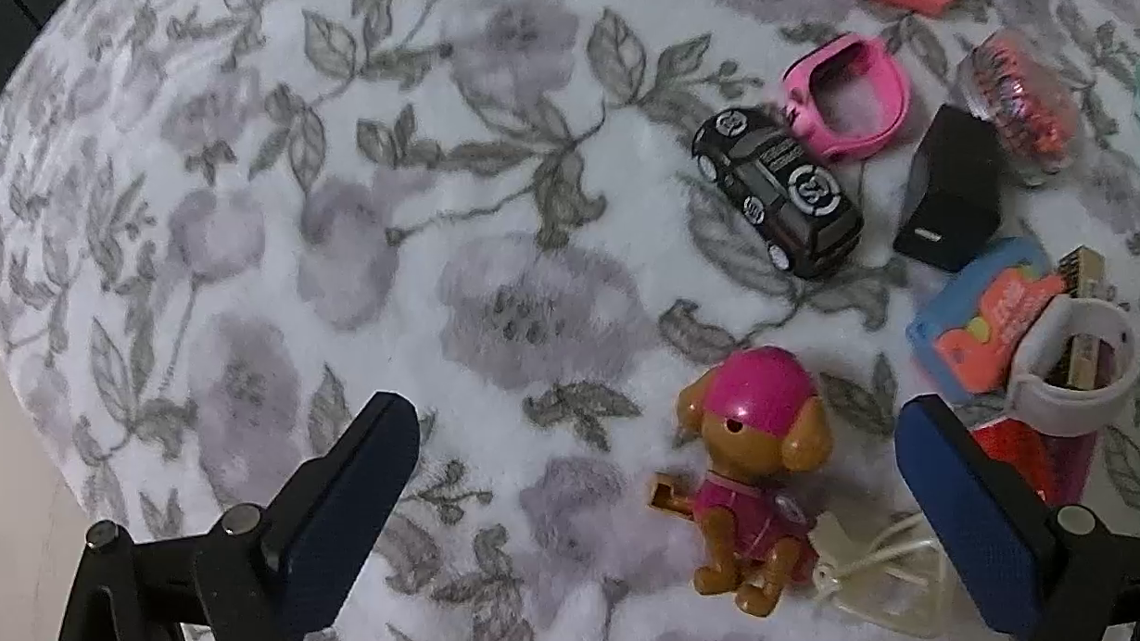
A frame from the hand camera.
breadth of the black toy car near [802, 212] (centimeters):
3.4
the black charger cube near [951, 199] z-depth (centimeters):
17.7
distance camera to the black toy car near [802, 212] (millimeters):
187
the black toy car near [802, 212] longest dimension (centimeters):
7.3
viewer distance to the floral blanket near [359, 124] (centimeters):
22.3
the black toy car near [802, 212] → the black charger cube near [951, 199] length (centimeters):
5.4
